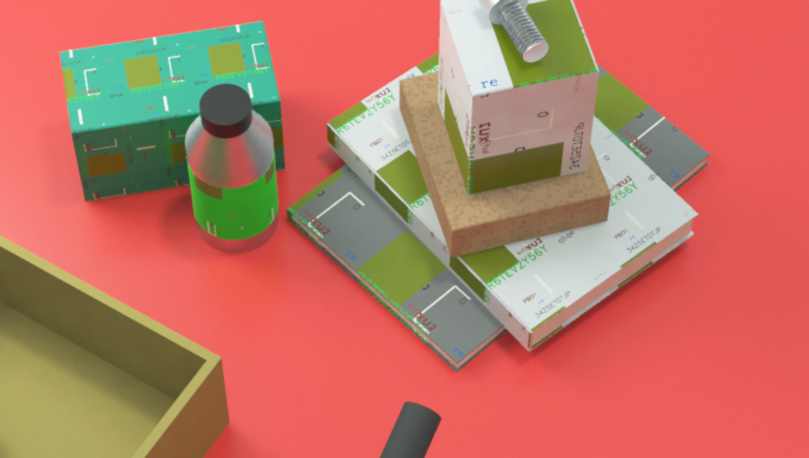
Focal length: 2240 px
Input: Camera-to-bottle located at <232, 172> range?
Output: From the lens, the bottle located at <232, 172> is about 1.30 m away.
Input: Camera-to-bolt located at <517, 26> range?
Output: From the lens, the bolt located at <517, 26> is about 1.24 m away.
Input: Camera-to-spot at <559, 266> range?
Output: From the lens, the spot at <559, 266> is about 1.33 m away.
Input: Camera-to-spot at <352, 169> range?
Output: From the lens, the spot at <352, 169> is about 1.39 m away.
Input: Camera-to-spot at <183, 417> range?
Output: From the lens, the spot at <183, 417> is about 1.23 m away.
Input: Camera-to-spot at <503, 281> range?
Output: From the lens, the spot at <503, 281> is about 1.32 m away.
